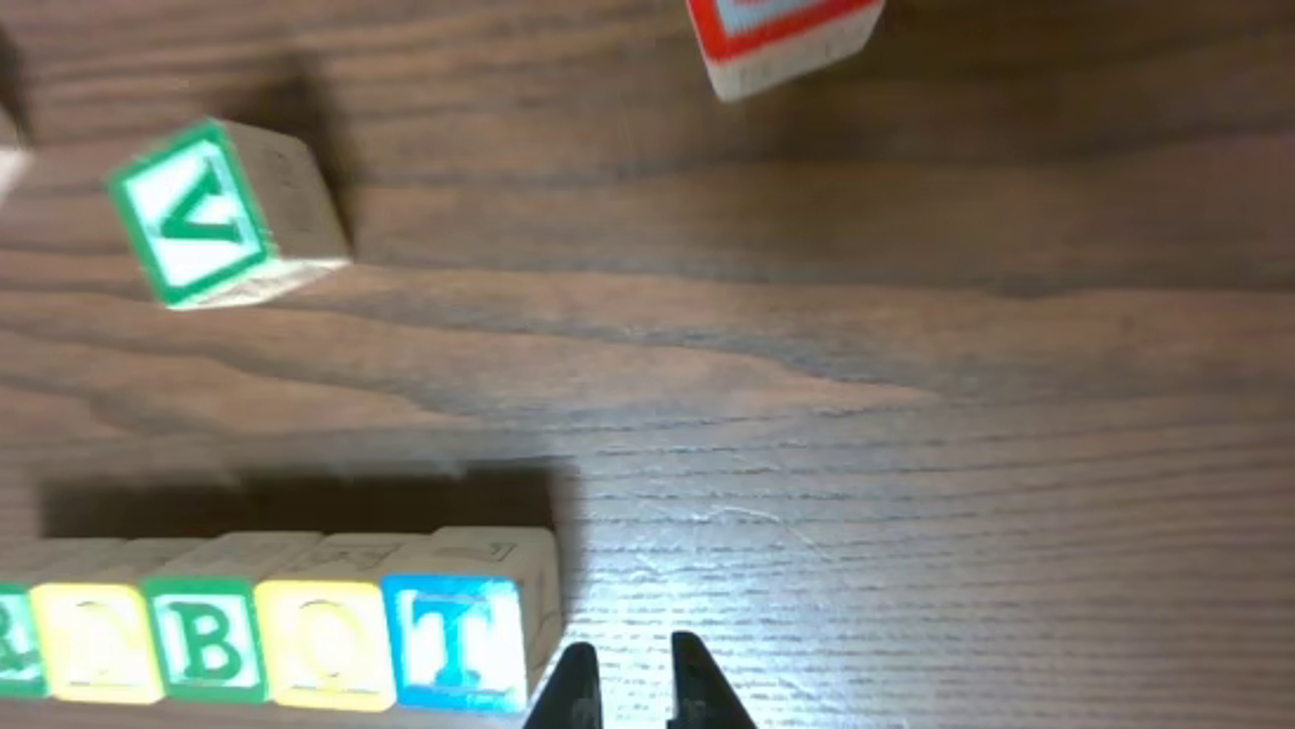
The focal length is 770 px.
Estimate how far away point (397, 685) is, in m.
0.164
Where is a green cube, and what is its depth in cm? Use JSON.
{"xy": [222, 196], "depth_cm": 15.0}
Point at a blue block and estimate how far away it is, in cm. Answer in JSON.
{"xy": [454, 614], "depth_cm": 15.8}
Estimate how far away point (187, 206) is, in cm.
15.1
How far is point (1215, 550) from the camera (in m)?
0.155
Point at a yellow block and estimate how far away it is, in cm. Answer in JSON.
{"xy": [326, 649], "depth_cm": 16.6}
